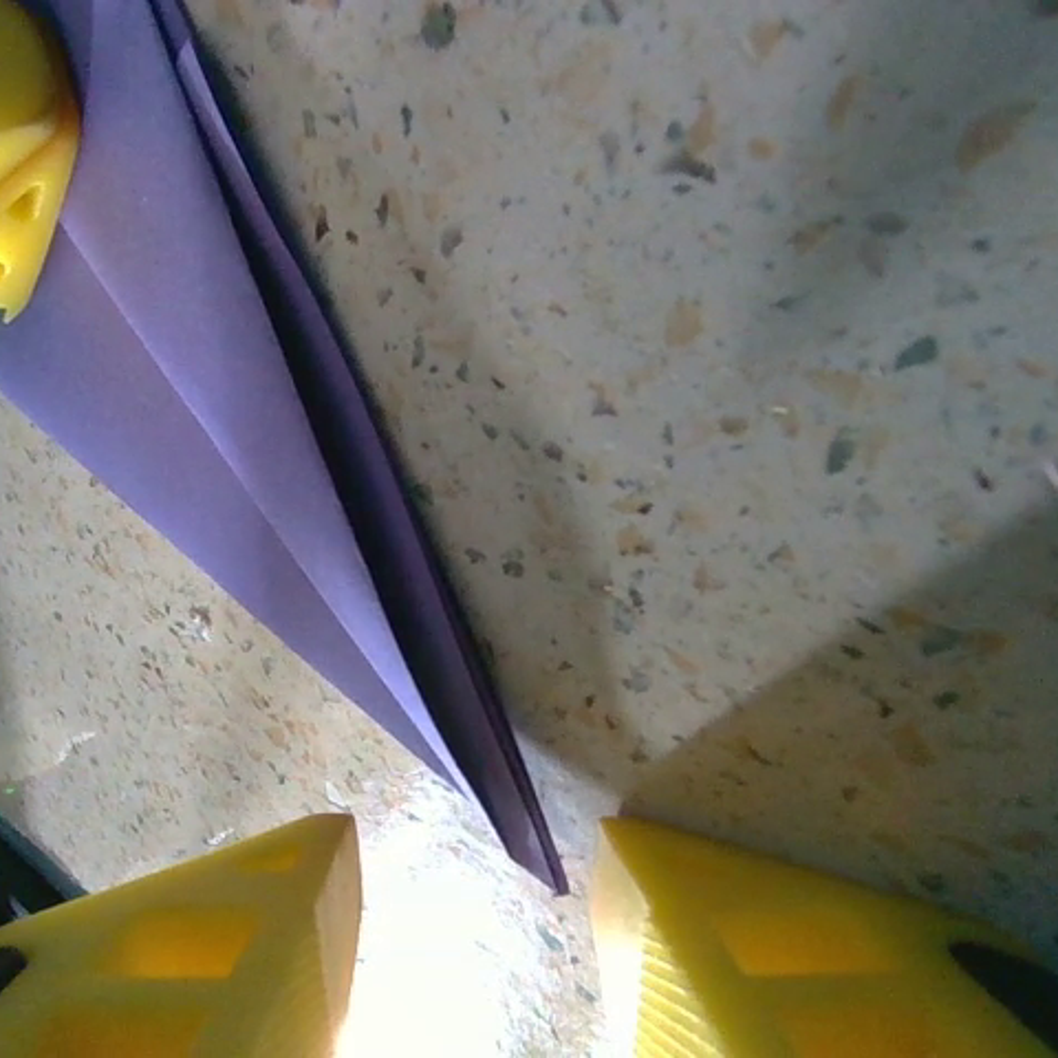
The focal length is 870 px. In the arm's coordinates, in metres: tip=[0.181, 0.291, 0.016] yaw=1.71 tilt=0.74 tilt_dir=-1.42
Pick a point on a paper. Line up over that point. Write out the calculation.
Paper: at (186, 406)
Where the gripper would land: (513, 826)
Offset right in the image ≈ -0.053 m
Offset up in the image ≈ 0.039 m
Image right, in the arm's axes = (cos(yaw), sin(yaw)) = (cos(1.71), sin(1.71)) = (-0.139, 0.990)
Image up, in the arm's axes = (-sin(yaw), cos(yaw)) = (-0.990, -0.139)
Move = offset right × image right + offset up × image up = -0.053 × (-0.139, 0.990) + 0.039 × (-0.990, -0.139) = (-0.031, -0.058) m
Goal = tip + move = (0.181, 0.291) + (-0.031, -0.058) = (0.150, 0.233) m
Distance to move = √((-0.031)² + (-0.058)²) = 0.066 m
Lined up to begin with (within 0.02 m)? 0.066 ≥ 0.02, so no
